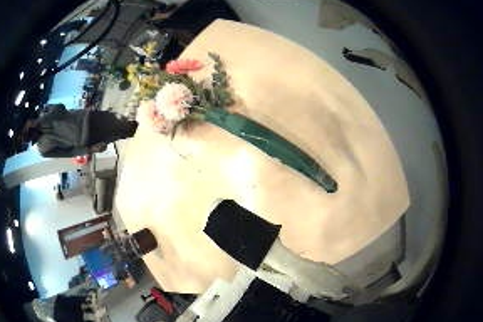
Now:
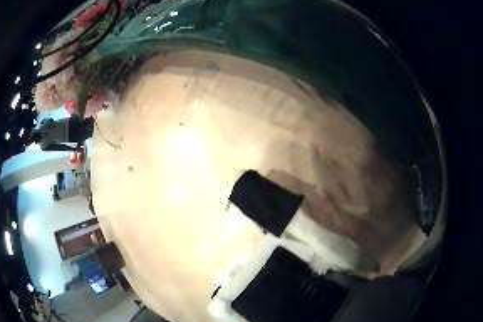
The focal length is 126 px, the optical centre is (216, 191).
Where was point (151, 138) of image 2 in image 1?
[219, 159]
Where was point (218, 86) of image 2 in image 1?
[252, 147]
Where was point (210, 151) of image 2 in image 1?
[248, 168]
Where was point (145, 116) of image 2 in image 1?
[213, 148]
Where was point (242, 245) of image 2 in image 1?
[258, 199]
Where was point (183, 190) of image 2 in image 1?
[236, 181]
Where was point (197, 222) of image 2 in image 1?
[240, 193]
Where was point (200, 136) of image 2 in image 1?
[244, 163]
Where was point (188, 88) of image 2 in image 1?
[240, 143]
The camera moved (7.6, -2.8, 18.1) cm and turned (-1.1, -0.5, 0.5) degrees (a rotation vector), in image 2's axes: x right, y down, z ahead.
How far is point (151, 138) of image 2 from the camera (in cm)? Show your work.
In image 1: (219, 159)
Lens distortion: too large to triangulate
Estimated depth ~ 11.6 cm
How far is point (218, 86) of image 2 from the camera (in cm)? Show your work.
In image 1: (252, 147)
Lens distortion: too large to triangulate
Estimated depth ~ 7.0 cm
